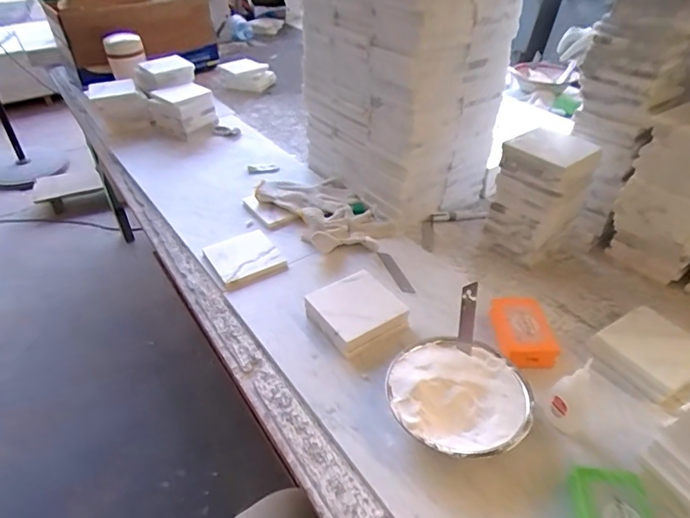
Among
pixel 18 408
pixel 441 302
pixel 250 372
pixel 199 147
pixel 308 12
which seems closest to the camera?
pixel 250 372

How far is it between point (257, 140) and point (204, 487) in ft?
3.12

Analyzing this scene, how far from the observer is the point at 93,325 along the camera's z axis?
1.85m

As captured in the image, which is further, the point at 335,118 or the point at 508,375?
the point at 335,118

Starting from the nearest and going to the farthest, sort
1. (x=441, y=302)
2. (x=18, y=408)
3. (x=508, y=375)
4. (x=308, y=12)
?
(x=508, y=375) → (x=441, y=302) → (x=308, y=12) → (x=18, y=408)

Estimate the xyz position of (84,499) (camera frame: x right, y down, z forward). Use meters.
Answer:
(-0.713, 0.657, 1.325)

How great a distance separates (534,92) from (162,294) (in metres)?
1.42

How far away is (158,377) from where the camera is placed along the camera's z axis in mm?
1603

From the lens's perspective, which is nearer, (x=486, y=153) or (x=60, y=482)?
(x=486, y=153)

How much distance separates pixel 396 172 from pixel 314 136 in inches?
10.21

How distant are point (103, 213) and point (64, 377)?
92.2 centimetres

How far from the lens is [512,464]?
1.609ft

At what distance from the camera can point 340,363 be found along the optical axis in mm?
600

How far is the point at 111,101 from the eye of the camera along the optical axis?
1.13m

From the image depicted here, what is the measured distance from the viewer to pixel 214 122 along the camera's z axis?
115.6 cm

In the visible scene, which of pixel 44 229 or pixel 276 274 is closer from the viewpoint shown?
pixel 276 274

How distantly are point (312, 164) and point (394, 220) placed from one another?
0.969 feet

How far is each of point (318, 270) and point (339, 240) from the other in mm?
64

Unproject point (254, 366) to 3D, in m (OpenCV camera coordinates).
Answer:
(-0.114, 0.136, 0.611)

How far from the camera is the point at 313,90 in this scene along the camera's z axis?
2.982 feet

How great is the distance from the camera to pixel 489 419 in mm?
504

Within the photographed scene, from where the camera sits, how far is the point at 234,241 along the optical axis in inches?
30.55

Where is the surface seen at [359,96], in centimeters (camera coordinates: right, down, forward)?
(2.4, -27.3, 81.5)
